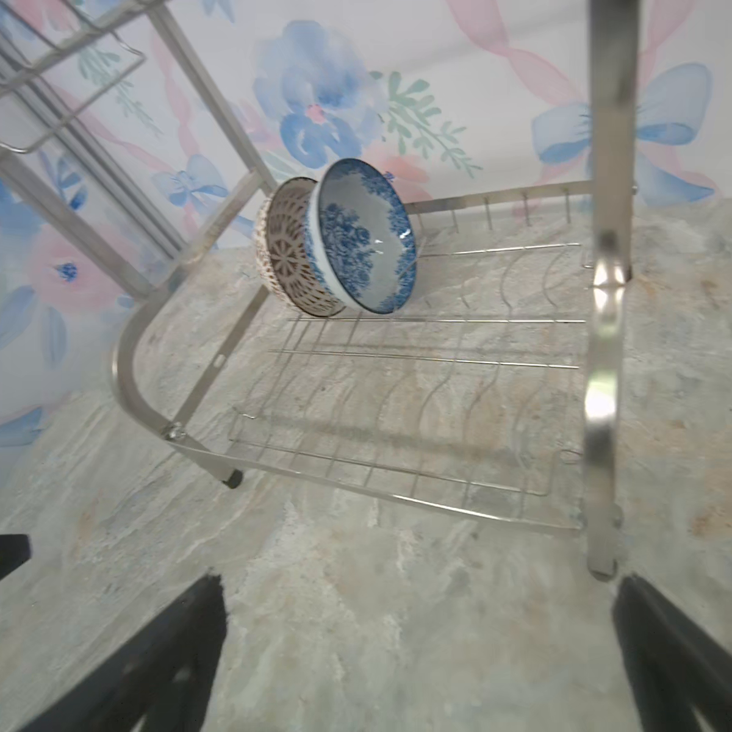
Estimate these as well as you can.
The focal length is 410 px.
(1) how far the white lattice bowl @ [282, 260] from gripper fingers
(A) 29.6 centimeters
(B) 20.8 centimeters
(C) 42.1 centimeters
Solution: A
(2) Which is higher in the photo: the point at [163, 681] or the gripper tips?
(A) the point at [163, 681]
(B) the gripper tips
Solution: B
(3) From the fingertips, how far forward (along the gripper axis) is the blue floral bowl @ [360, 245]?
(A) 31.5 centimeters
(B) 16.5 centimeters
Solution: A
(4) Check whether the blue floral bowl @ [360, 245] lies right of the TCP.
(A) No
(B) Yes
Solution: A
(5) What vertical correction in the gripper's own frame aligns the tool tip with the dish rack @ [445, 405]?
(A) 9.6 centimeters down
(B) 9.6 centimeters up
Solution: A
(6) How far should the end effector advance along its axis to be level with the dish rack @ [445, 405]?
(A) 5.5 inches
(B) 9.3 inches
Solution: B
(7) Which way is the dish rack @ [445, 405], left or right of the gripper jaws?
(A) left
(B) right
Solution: B
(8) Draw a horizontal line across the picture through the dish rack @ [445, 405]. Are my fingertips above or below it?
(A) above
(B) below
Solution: B
